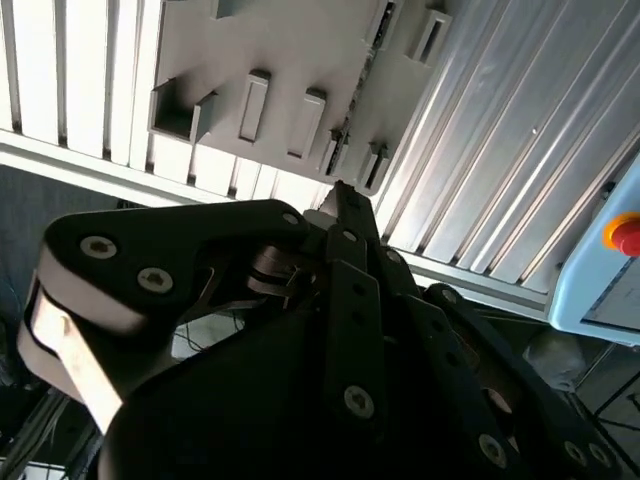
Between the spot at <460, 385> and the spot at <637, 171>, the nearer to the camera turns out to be the spot at <460, 385>.
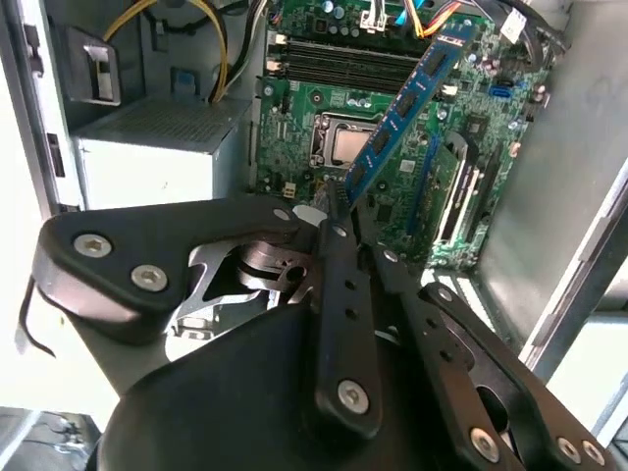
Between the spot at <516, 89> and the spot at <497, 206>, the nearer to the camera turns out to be the spot at <516, 89>.
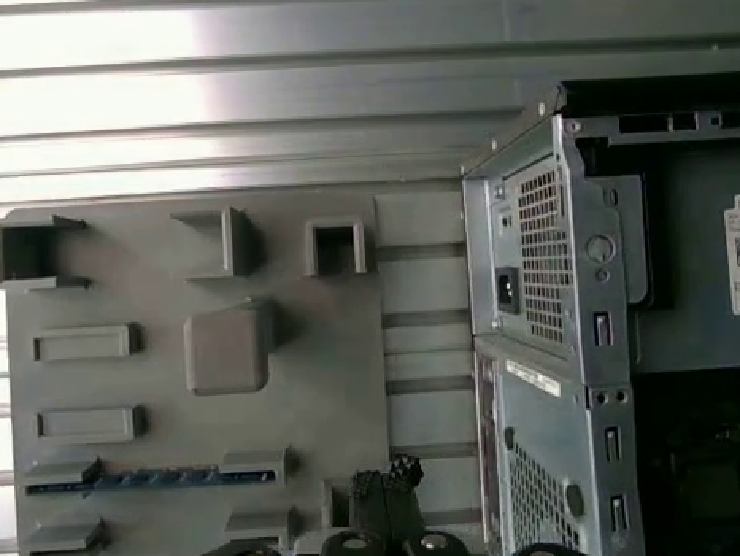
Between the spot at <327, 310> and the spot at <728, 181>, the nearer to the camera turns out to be the spot at <728, 181>.
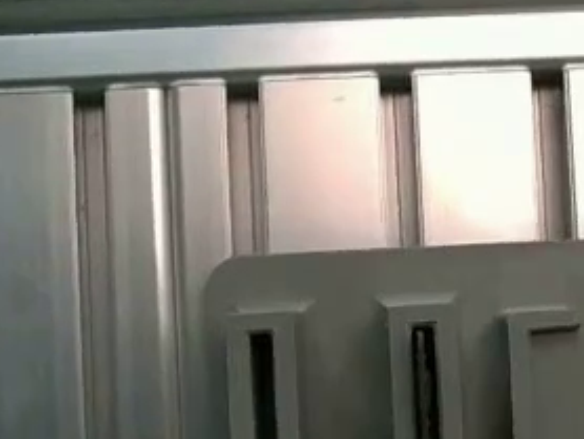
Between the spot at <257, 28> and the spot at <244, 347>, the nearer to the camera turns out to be the spot at <244, 347>.
